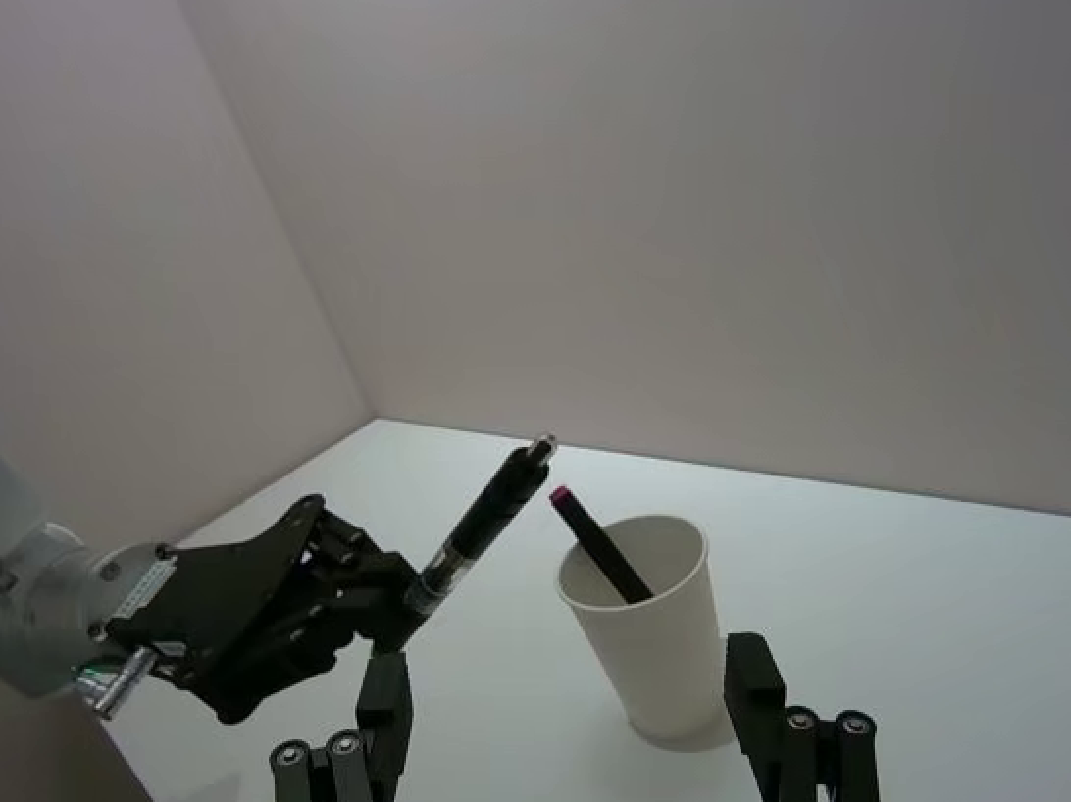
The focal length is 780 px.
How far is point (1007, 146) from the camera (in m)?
0.425
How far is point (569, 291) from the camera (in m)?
0.723
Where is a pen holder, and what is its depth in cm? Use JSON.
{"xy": [660, 650], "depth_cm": 41.8}
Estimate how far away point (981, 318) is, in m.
0.484
